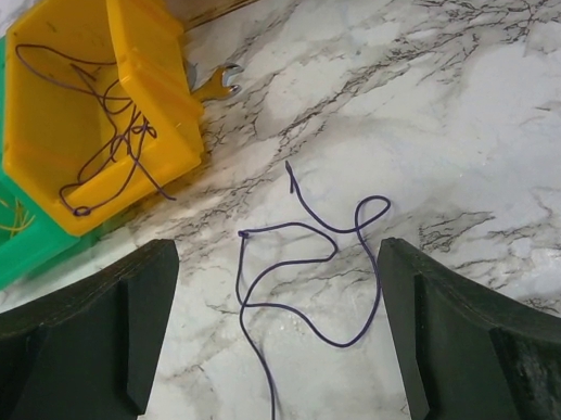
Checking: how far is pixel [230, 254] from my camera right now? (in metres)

About 0.292m.

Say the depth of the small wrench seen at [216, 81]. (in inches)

Estimated at 13.3in.

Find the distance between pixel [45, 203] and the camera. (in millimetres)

I'd say 301mm.

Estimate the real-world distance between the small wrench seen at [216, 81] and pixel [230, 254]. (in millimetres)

About 141mm, straight-line.

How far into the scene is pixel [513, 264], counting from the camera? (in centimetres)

Its depth is about 21.0cm.

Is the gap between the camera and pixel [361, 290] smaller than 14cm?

No

